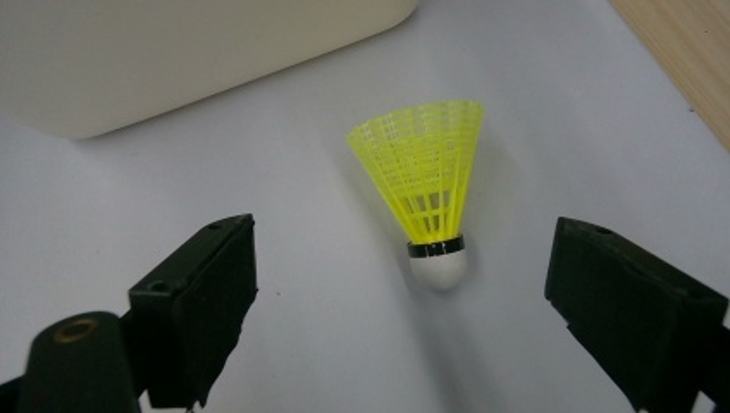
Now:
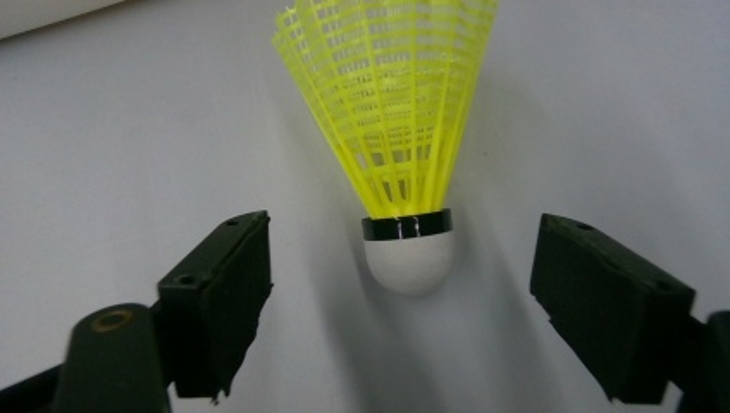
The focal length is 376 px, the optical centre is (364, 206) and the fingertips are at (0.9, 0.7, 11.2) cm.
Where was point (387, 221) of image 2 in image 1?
[425, 246]
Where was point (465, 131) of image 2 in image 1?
[468, 179]
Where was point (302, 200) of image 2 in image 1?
[359, 233]
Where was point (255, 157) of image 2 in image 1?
[323, 204]
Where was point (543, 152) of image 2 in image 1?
[523, 191]
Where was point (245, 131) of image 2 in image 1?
[314, 186]
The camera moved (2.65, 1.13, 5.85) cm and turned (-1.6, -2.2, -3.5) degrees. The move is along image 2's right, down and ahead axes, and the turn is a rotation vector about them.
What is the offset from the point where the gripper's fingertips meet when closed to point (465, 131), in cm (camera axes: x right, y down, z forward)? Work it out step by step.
Same point in image 1: (468, 179)
Lens distortion: small
Without the rotation = (468, 179) rotated by (1.6, 2.2, 3.5) degrees = (486, 175)
Disparity in y = 175 - 131 = 44 px
Pixels from centre = 175 - 206 = -31 px
Depth = (focal length * move down - pixels from centre * move ahead) / disparity = (376 * 1.13 - (-31) * 5.85) / 44 = (424.88 - (-181.35)) / 44 = 606.23 / 44 = 13.8 cm
Right of the camera = (x - centre x) * depth / focal length = (465 - 364) * 13.8 / 376 = 3.7 cm
Down from the camera = (y - centre y) * depth / focal length = (131 - 206) * 13.8 / 376 = -2.8 cm
From the fingertips = (right, down, depth) - fingertips = (3.7, -2.8, 13.8) - (0.9, 0.7, 11.2) = (2.8, -3.5, 2.6) cm
Between the fingers? no
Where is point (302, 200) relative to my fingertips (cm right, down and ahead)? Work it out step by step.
Same point in image 1: (359, 233)
Lens distortion: small
Without the rotation = (359, 233) rotated by (1.6, 2.2, 3.5) degrees = (372, 223)
Disparity in x = 372 - 302 = 70 px
Pixels from centre = 372 - 364 = 8 px
Depth = (focal length * move right - pixels from centre * move ahead) / disparity = (376 * 2.65 - 8 * 5.85) / 70 = (996.4 - 46.8) / 70 = 949.6 / 70 = 13.6 cm
Right of the camera = (x - centre x) * depth / focal length = (302 - 364) * 13.6 / 376 = -2.2 cm
Down from the camera = (y - centre y) * depth / focal length = (200 - 206) * 13.6 / 376 = -0.2 cm
From the fingertips = (right, down, depth) - fingertips = (-2.2, -0.2, 13.6) - (0.9, 0.7, 11.2) = (-3.1, -0.9, 2.4) cm
Between the fingers? no
